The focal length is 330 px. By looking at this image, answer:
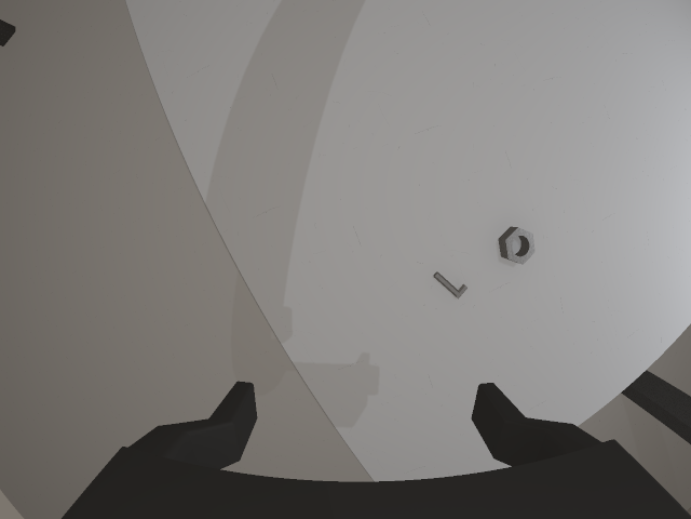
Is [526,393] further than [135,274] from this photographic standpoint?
No

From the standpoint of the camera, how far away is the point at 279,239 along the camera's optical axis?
30.3cm

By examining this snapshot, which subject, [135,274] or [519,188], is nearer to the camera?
[519,188]

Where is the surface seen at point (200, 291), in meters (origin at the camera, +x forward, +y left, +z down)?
(1.065, 0.506, 0.111)

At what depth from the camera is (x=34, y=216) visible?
3.372 ft

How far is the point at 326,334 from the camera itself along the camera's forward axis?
1.035 feet

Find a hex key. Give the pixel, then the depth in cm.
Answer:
(450, 285), 30.3 cm

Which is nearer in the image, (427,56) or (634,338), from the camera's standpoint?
(427,56)

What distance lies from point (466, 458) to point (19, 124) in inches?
83.02

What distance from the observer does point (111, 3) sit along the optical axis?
0.895m

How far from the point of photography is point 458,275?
0.307 m

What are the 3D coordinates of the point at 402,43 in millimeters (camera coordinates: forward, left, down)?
(276, -57, -215)

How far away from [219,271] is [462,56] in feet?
3.225

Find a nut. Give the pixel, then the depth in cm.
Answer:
[524,248], 29.5 cm

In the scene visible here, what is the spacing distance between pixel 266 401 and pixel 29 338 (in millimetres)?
1359

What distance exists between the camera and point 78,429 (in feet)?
3.867

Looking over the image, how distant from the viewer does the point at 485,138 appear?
11.36 inches

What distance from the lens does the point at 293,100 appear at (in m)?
0.285

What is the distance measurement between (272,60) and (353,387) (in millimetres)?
343
